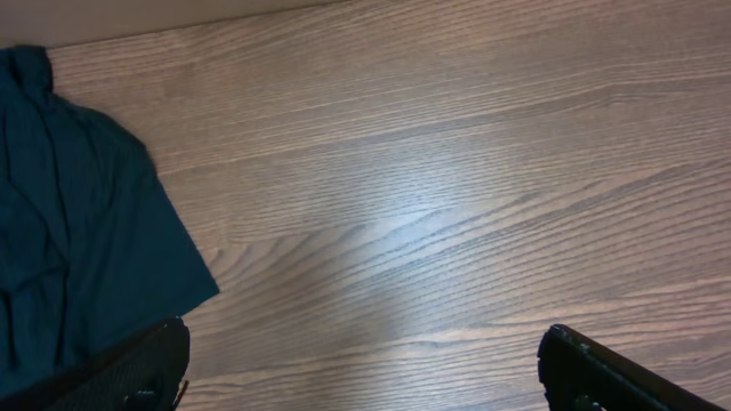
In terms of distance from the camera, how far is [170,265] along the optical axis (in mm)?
371

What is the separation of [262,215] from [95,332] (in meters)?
0.195

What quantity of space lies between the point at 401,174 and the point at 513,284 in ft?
0.528

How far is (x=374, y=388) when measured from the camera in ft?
1.180

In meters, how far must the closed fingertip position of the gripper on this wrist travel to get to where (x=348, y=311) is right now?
0.285

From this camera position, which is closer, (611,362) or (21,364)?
(611,362)

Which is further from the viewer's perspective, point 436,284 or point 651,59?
point 651,59

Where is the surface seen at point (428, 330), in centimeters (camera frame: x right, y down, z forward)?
(6.2, 12.3, 36.9)

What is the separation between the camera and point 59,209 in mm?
373

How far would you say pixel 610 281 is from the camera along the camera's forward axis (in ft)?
1.239

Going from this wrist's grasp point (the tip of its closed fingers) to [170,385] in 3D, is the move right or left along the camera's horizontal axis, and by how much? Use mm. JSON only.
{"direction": "left", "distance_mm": 46}

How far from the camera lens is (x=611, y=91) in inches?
16.09

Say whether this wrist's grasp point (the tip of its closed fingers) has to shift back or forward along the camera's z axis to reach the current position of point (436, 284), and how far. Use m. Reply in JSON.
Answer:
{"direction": "forward", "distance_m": 0.280}

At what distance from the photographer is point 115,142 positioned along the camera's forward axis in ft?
1.252

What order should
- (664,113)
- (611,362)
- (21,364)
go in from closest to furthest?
(611,362), (21,364), (664,113)

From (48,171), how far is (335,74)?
1.033 feet

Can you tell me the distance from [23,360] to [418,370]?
1.204 feet

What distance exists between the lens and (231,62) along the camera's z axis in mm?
409

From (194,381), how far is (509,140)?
40.4cm

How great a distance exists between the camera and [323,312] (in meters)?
0.370

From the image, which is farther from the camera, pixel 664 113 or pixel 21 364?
pixel 664 113

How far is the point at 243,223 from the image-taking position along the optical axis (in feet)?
1.255

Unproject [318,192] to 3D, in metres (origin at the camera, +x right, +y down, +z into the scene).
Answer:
(-0.051, -0.015, 0.388)

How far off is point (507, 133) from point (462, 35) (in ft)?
0.403

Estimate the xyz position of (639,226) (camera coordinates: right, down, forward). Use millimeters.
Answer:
(286, 21, 386)

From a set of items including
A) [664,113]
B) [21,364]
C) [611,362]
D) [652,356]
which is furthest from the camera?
[664,113]

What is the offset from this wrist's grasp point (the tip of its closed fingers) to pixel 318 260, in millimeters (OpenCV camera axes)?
(-49, 22, 282)
